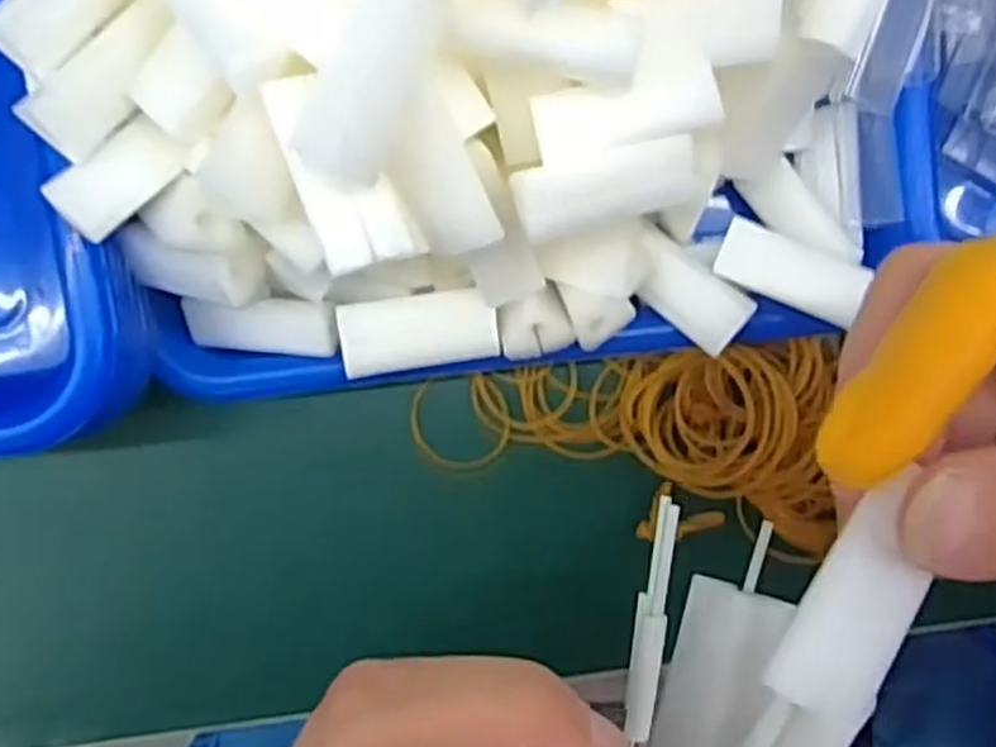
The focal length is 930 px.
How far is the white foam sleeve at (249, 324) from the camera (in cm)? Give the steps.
Edges: (183, 318), (335, 329)
Actual size ~ 4.5 cm
Size in the image = sqrt((335 - 183)**2 + (329 - 318)**2) = 152 px
Depth = focal length * actual size / size in the image = 930 * 4.5 / 152 = 27.5 cm
